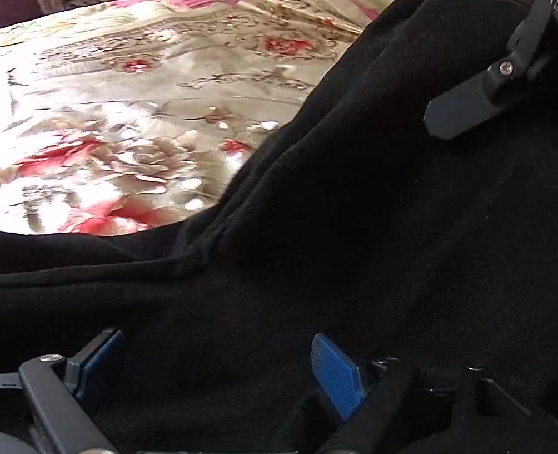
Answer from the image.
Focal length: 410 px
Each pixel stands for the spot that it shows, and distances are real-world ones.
Distance of point x=312, y=261 relative to point x=311, y=63? No need to be exact.
=> Approximately 522 mm.
Distance of point x=94, y=273 relative to point x=401, y=147? No need to be exact.
=> Approximately 148 mm.
Distance of point x=131, y=94 relative to point x=462, y=126? No need to be exact.
=> Approximately 435 mm.
